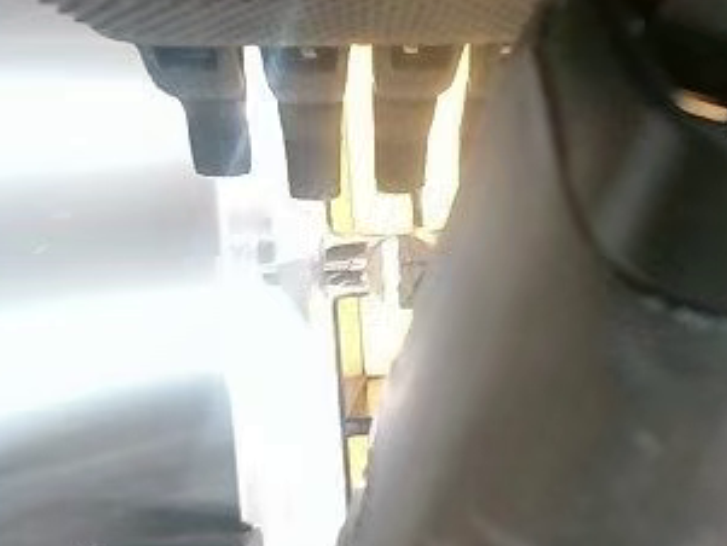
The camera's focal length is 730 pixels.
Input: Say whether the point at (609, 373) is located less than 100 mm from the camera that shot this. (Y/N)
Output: Y.
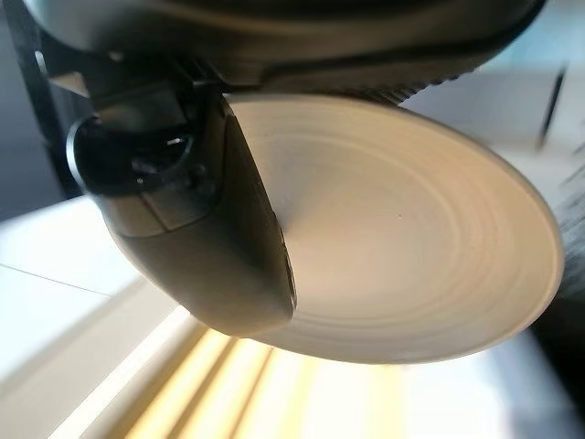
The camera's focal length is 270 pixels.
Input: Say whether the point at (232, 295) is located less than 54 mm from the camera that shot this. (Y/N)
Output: N.
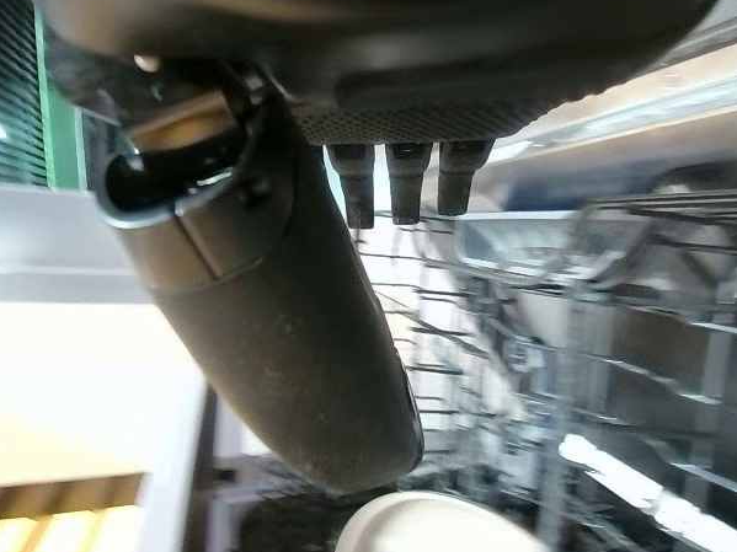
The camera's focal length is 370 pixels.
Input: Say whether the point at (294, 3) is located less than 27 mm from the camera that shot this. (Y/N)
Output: N.
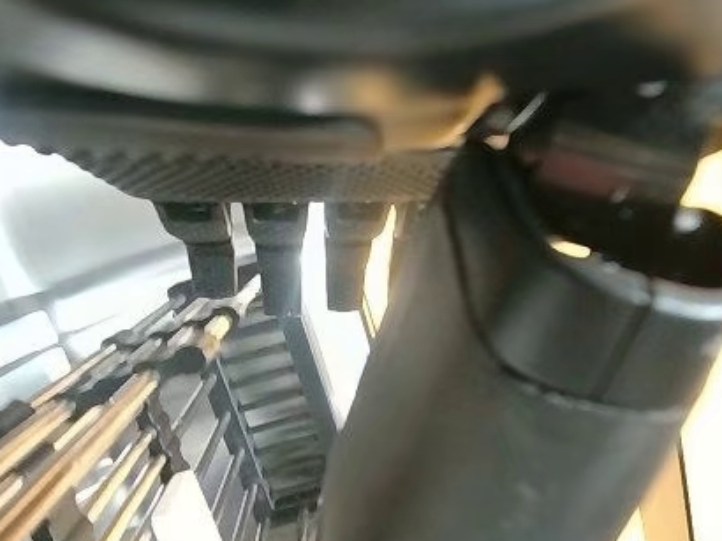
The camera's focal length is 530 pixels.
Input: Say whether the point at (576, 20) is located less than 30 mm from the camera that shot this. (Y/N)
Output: N.
